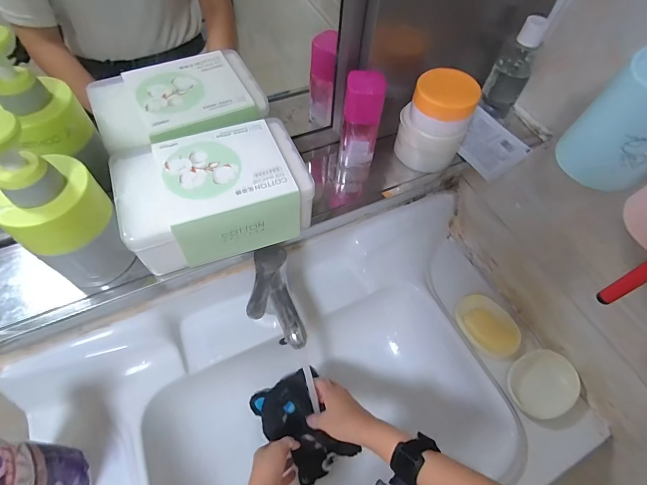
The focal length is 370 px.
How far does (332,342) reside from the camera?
70.9cm

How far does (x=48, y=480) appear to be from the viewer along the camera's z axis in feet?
1.359

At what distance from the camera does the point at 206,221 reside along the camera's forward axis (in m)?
0.318

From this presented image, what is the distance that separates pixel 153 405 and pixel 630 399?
2.308 ft

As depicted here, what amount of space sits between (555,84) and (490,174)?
0.532 ft

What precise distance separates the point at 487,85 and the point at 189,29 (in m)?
0.638

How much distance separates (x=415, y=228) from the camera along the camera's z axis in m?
0.714

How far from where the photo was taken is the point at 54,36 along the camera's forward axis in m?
0.629

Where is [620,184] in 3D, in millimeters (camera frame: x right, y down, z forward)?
(269, -53, 332)

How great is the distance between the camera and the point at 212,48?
2.463 ft

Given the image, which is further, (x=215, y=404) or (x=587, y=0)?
(x=215, y=404)

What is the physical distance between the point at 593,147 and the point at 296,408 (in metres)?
0.535

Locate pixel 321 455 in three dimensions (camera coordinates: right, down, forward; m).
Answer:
(-0.004, 0.342, 0.587)

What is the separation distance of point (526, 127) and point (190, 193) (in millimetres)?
474

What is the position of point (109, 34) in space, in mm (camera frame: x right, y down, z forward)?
(-405, -396, 695)

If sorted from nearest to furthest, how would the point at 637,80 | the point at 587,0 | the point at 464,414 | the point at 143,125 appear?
the point at 637,80 → the point at 143,125 → the point at 587,0 → the point at 464,414

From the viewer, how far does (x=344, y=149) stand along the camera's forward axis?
1.419 ft

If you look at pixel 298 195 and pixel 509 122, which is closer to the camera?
pixel 298 195

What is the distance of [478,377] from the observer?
1.965 ft

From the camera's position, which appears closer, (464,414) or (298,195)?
(298,195)

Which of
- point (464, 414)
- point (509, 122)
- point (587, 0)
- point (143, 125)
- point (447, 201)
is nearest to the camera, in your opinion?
point (143, 125)

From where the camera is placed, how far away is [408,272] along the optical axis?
69.5 cm

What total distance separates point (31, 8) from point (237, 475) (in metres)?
0.817
